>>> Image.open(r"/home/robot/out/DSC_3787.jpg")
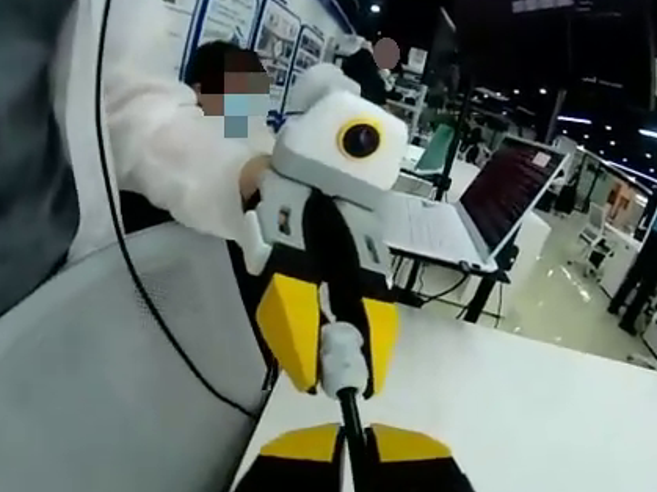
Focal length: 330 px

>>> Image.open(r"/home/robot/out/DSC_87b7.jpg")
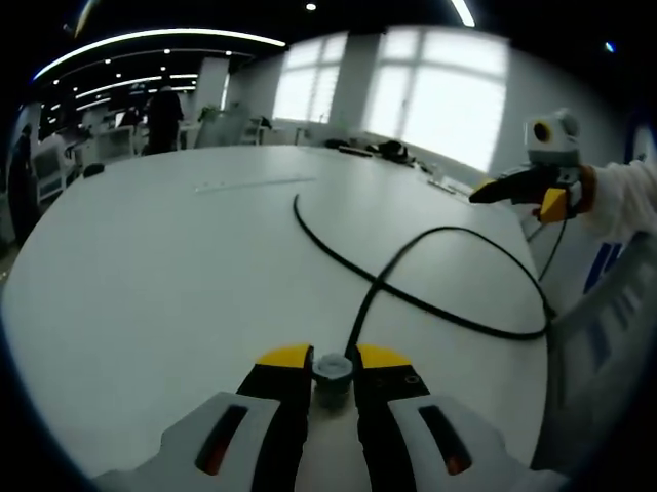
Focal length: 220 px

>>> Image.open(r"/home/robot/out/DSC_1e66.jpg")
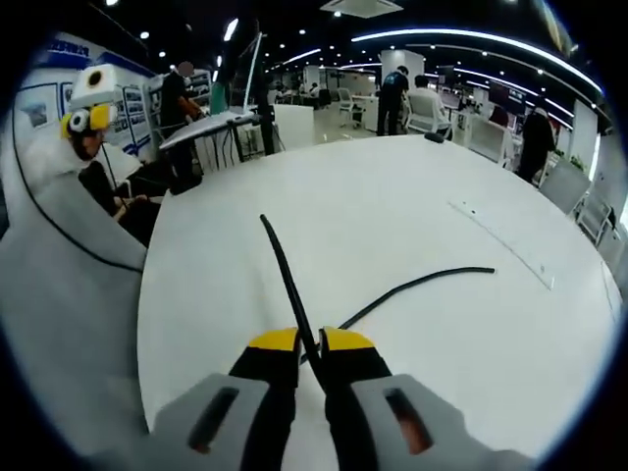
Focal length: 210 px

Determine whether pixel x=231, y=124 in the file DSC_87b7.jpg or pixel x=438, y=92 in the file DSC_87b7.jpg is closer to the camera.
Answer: pixel x=231, y=124 in the file DSC_87b7.jpg
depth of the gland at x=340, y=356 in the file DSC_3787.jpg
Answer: around 12.5 cm
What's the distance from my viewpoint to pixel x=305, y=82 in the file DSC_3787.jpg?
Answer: around 19.5 cm
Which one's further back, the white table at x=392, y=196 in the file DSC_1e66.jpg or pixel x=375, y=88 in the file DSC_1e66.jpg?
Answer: pixel x=375, y=88 in the file DSC_1e66.jpg
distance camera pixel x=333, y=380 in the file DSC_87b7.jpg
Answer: around 9.4 cm
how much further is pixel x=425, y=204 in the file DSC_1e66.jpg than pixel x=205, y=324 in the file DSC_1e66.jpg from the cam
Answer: around 15.4 cm
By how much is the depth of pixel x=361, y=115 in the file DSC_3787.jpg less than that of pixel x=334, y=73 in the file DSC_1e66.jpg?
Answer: 440.5 cm
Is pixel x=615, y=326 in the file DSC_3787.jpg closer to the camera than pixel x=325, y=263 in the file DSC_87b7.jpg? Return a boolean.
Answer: false
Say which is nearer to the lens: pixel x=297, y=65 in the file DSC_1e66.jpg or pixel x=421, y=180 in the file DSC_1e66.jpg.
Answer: pixel x=421, y=180 in the file DSC_1e66.jpg
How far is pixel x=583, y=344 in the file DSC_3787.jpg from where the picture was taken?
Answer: around 203.2 cm
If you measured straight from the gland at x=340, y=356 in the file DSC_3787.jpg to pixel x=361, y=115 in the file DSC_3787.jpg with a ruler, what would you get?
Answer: around 13.3 cm
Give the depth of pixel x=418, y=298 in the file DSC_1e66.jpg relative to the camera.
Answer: around 20.5 cm
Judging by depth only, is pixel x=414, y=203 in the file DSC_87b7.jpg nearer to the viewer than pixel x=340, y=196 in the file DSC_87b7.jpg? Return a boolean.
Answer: false
